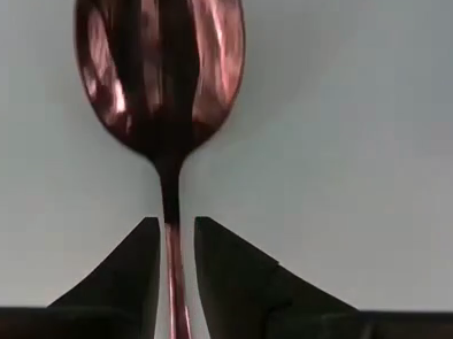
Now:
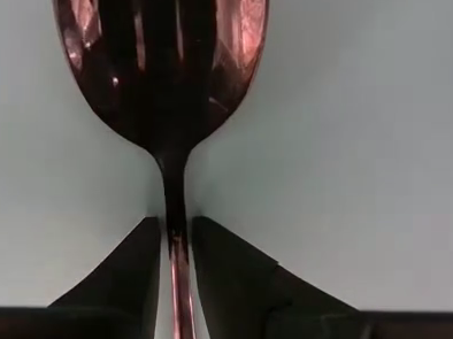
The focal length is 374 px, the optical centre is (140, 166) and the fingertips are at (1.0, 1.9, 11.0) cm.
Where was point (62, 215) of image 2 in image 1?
[68, 216]
